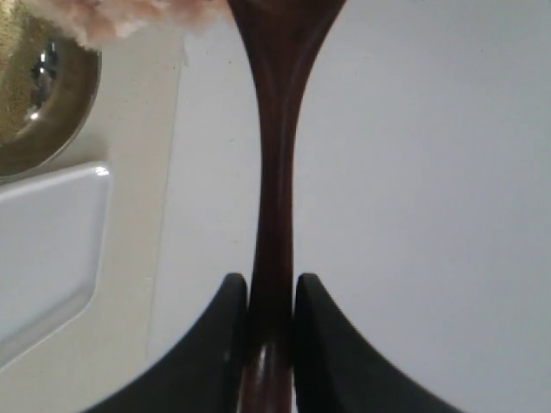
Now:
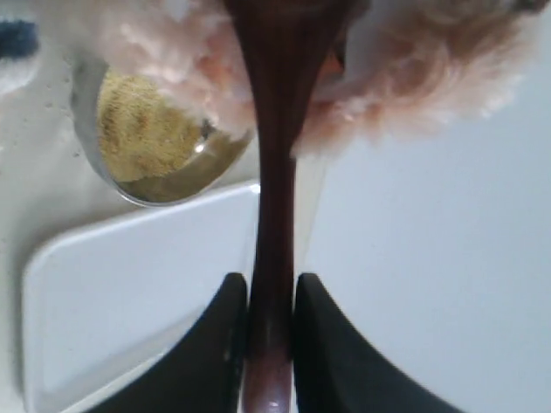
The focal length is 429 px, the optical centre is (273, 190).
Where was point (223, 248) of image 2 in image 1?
[66, 238]
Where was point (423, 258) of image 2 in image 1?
hidden
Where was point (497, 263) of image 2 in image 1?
[324, 221]
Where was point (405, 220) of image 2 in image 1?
[248, 194]
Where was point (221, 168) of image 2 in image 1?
[59, 141]
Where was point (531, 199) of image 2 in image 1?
[344, 163]
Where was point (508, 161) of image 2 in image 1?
[325, 133]
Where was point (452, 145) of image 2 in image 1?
hidden
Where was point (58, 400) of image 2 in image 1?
out of view
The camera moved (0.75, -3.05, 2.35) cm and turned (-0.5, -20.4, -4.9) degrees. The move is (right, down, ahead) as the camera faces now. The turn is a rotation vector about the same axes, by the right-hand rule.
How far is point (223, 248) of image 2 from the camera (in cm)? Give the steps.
In image 1: (66, 238)
Lens distortion: small
With the camera's turn undone = (66, 238) rotated by (0.5, 20.4, 4.9) degrees = (230, 220)
Shift in y = 220 - 248 = -28 px
Pixels from centre = 220 - 190 = 30 px
Depth = (focal length · move down - pixels from centre · move ahead) / shift = (429 · (-3.05) - 30 · 2.35) / (-28) = (-1308.45 - 70.5) / (-28) = -1378.95 / (-28) = 49.2 cm
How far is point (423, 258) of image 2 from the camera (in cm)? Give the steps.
In image 1: hidden, so can't triangulate
Depth by eye ≈ 53.8 cm
